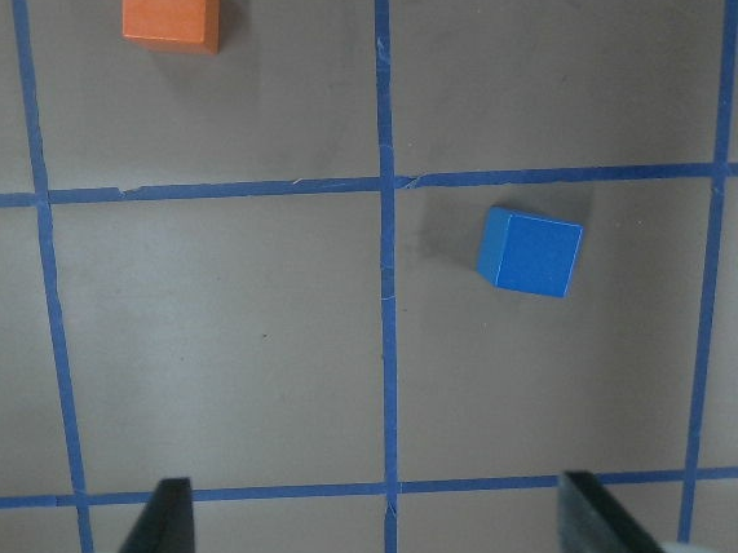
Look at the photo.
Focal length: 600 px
Which side edge of the image is the blue block @ (526, 251) not close to, right or left? left
If this photo were printed on thin paper and viewed from the printed side, on which side would the blue block @ (526, 251) be: right or left? right
